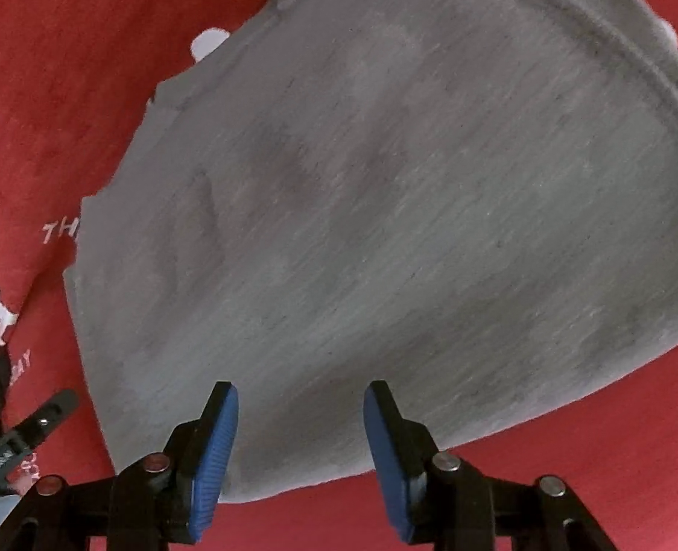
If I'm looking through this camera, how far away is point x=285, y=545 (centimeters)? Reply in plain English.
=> 19.5cm, roughly.
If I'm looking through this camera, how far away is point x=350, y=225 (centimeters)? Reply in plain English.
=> 17.4cm, roughly.
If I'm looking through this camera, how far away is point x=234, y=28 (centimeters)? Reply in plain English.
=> 24.1cm, roughly.
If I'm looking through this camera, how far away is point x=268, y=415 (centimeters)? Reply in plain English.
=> 18.0cm, roughly.
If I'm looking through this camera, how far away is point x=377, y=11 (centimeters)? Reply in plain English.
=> 17.9cm, roughly.
